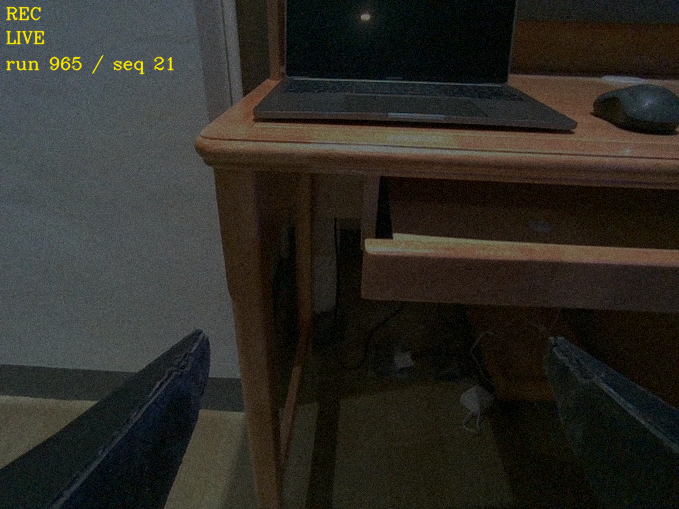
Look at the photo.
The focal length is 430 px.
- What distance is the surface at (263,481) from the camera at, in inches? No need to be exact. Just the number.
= 25
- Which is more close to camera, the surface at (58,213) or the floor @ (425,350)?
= surface at (58,213)
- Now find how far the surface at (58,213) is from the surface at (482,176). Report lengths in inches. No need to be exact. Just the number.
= 27
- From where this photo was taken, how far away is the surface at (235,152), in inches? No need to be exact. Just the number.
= 13
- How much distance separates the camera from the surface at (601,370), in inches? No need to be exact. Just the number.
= 3
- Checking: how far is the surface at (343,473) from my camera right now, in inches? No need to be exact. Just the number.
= 34
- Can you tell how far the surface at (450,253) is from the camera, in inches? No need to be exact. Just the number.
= 12
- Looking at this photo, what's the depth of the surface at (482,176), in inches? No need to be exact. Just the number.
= 13
